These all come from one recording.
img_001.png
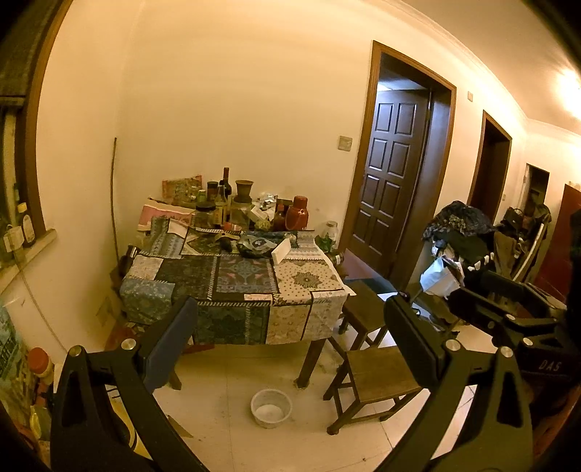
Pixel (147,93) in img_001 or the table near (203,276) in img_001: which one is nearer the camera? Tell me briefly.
the table near (203,276) in img_001
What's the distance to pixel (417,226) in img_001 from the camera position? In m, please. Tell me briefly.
That's 1.72m.
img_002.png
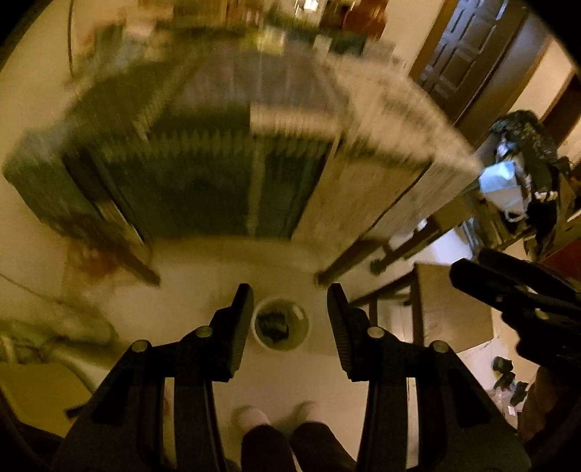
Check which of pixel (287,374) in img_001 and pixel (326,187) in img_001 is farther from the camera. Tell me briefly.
Pixel (326,187) in img_001 is more distant.
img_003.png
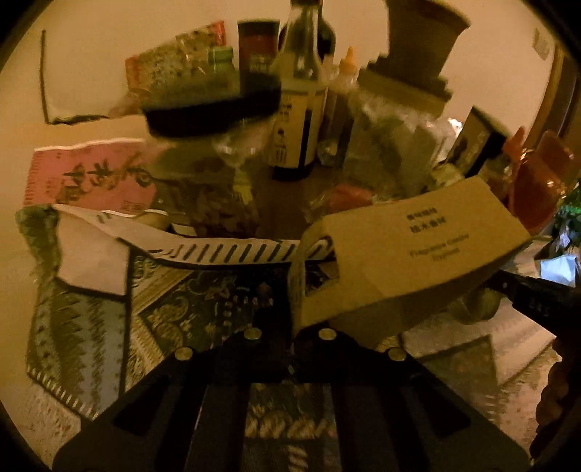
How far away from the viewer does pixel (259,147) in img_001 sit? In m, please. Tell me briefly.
The camera is 1.13m from pixel (259,147) in img_001.
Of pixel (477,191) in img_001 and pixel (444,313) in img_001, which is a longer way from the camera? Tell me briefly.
Farther: pixel (477,191) in img_001
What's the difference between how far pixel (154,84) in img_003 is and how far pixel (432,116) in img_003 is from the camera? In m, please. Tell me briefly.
Depth difference is 0.14m.
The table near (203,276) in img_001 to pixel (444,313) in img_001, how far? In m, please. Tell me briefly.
They're about 1.70m apart.
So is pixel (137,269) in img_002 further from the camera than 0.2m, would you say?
yes
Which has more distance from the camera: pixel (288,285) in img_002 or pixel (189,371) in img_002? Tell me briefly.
Pixel (288,285) in img_002 sits farther back.
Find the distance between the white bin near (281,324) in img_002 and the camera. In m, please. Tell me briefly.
That's 0.68m.
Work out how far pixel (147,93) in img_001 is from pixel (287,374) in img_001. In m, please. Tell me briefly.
Around 1.71m, point to point.
